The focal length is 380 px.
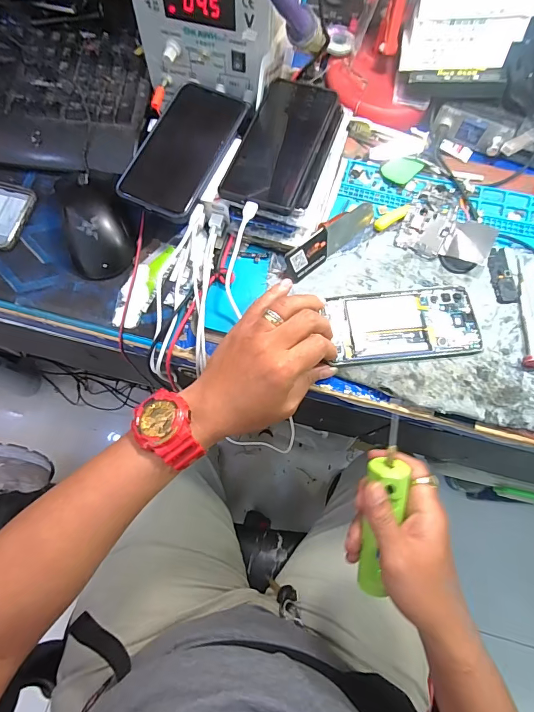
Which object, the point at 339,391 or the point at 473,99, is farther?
the point at 473,99

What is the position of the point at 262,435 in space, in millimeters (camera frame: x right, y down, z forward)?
(-13, 241, 1142)

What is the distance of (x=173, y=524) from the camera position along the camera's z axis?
0.519 meters

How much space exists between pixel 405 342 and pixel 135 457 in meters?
0.269

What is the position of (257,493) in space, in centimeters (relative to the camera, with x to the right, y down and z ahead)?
(-2.7, 40.2, 110.4)

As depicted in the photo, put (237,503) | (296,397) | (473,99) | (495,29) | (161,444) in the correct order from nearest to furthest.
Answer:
(161,444) → (296,397) → (495,29) → (473,99) → (237,503)

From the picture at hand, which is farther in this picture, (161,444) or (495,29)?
(495,29)

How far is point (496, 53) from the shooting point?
0.403 meters

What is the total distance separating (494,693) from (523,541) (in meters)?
1.080

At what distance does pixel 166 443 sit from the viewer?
0.998ft

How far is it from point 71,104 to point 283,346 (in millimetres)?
387

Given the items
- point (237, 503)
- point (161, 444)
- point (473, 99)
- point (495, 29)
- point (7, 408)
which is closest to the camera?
point (161, 444)

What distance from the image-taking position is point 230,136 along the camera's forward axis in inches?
15.72

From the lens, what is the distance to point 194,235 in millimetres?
405

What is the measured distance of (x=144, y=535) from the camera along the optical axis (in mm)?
500

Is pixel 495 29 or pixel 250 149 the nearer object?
pixel 495 29

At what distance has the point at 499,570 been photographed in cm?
116.3

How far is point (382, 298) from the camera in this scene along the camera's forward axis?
388 mm

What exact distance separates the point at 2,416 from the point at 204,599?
1.090 metres

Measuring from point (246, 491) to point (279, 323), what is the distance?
2.905ft

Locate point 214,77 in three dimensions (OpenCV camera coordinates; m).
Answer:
(-0.058, -0.313, 0.426)

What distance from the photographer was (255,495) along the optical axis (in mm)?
1103

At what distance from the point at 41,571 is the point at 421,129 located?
1.944 feet
